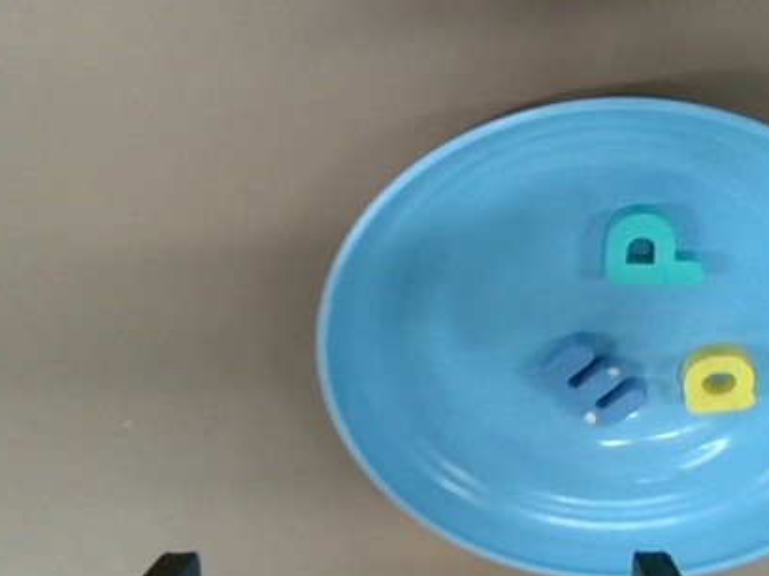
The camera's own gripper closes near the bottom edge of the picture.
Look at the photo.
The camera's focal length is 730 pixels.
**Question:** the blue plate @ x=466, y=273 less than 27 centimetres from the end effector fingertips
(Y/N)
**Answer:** Y

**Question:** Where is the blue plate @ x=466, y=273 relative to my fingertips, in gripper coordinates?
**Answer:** right by 1.0 centimetres; up by 6.1 centimetres; forward by 9.4 centimetres

